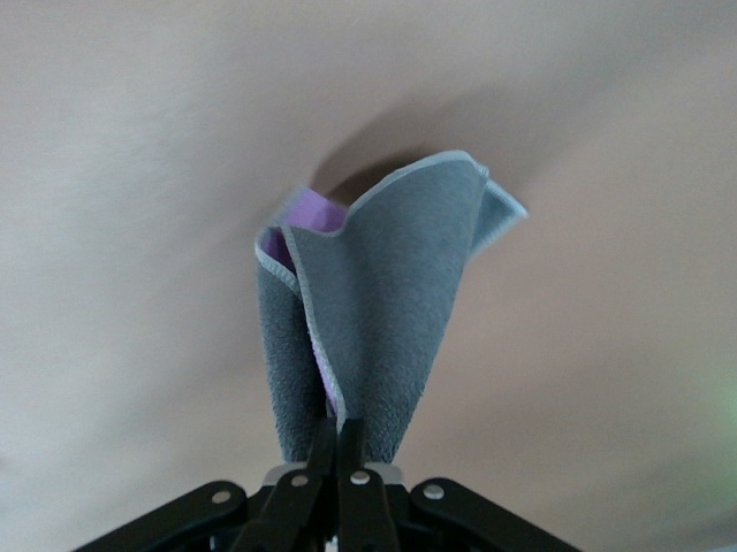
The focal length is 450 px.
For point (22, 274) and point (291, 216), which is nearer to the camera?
point (291, 216)

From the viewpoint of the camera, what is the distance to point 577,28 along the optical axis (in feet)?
0.817

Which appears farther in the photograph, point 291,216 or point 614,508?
point 614,508

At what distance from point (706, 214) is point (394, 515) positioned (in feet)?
1.076

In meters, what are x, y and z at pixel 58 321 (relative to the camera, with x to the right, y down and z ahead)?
(-0.266, 0.037, 0.375)

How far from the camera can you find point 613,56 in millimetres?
257

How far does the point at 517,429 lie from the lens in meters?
0.452

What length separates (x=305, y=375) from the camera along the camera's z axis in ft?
0.540

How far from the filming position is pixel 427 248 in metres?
0.197

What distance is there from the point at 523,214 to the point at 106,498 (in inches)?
22.90

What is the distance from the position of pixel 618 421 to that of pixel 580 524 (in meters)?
0.196

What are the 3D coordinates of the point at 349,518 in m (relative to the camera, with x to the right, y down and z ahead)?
(-0.005, 0.052, 0.095)

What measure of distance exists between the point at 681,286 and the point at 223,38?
1.224 feet

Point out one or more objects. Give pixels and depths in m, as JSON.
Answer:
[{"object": "towel", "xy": [380, 299], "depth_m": 0.179}]

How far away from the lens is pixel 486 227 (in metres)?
0.311

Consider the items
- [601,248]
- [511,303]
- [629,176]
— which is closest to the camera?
[629,176]

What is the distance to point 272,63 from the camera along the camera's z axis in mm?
262

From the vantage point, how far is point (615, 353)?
0.392 m
